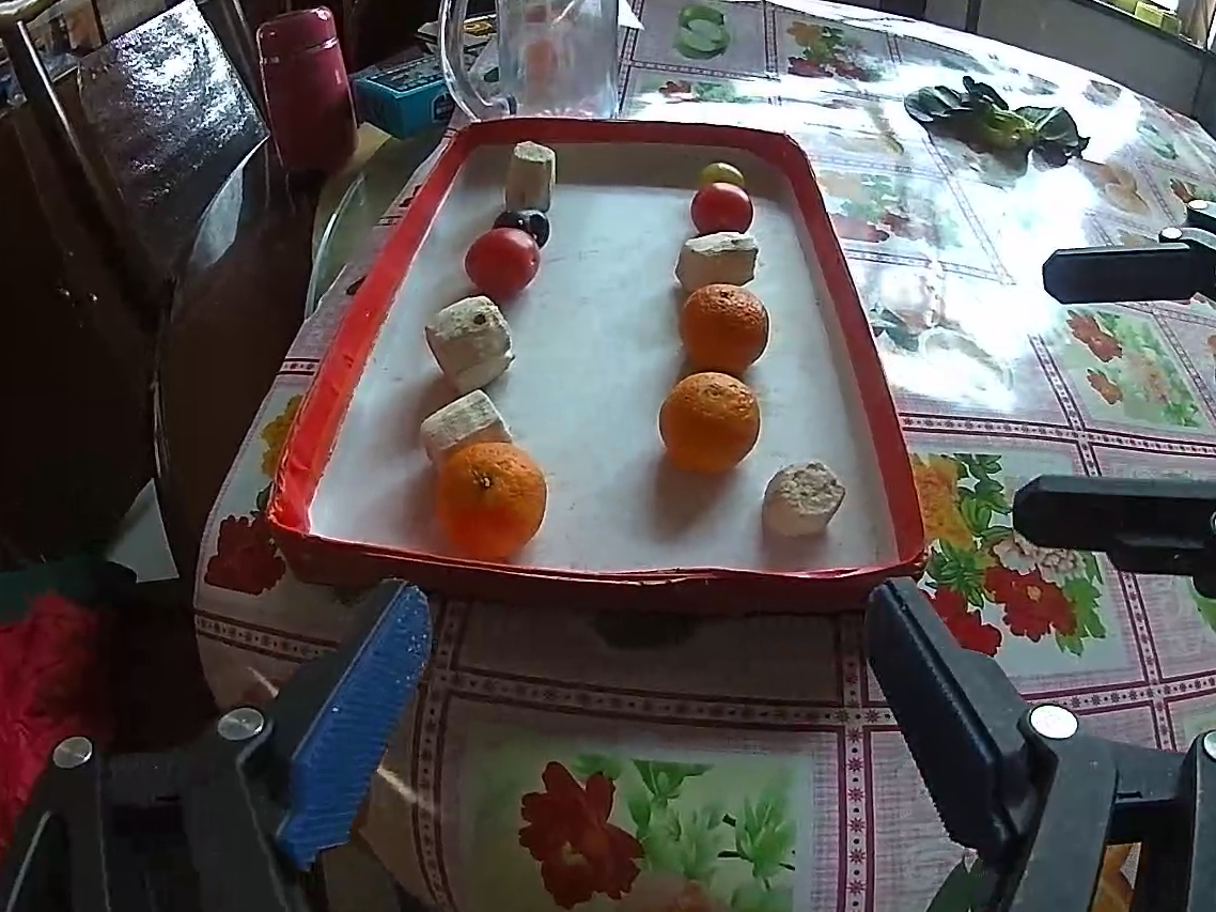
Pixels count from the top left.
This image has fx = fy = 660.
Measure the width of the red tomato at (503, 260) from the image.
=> 34 mm
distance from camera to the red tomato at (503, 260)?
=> 284 mm
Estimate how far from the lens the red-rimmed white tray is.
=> 216 mm
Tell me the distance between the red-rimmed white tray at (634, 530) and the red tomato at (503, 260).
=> 139 mm
